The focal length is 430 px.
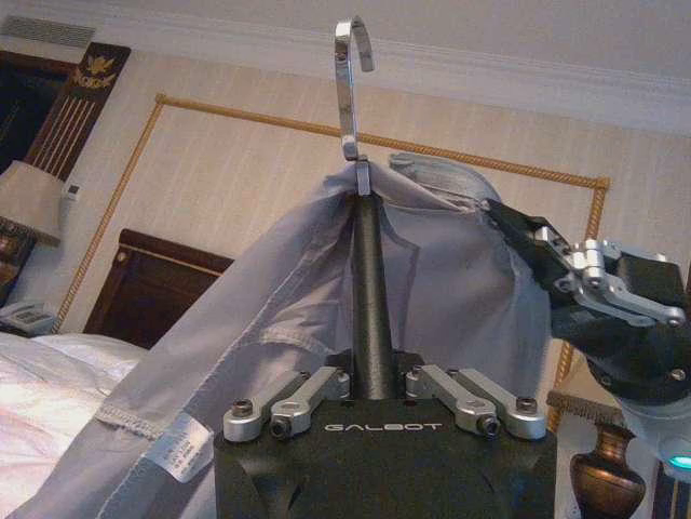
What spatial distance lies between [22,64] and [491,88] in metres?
2.934

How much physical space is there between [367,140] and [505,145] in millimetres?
662

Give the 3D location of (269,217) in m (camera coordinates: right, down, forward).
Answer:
(-0.388, -0.233, 2.121)

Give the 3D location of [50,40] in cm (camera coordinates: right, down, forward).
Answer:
(-195.0, -147.0, 276.5)

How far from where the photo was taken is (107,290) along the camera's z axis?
208.8 centimetres

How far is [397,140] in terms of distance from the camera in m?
2.102

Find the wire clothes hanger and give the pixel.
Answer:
[346, 103]

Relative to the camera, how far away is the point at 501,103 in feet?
6.728

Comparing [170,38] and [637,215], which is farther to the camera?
[170,38]

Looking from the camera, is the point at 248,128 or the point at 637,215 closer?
the point at 637,215

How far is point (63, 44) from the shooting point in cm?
273.4

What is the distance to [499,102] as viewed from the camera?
6.739 ft

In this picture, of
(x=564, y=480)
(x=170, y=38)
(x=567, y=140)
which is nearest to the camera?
(x=564, y=480)

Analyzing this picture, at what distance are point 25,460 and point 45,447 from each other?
0.070m

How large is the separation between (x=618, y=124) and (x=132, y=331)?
8.077 feet

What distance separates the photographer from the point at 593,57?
190.6 cm

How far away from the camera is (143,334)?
6.606ft

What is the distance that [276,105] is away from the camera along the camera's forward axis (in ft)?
7.518
